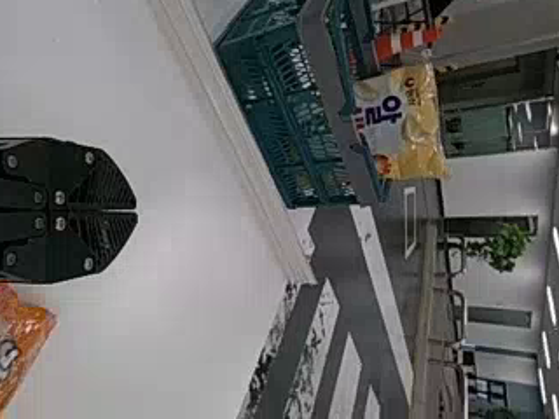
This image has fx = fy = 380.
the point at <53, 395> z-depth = 10.9 inches
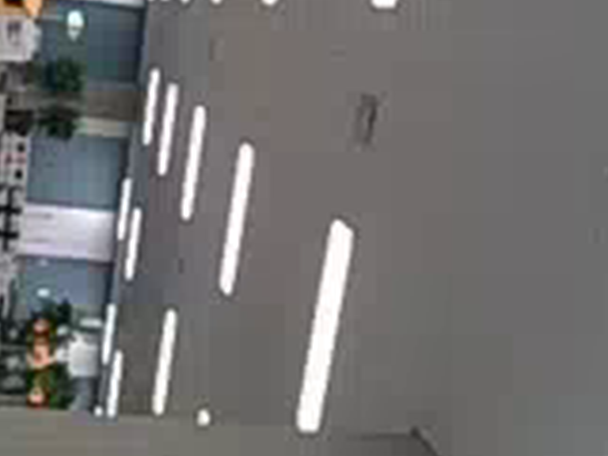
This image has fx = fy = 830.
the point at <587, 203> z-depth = 105.1 inches
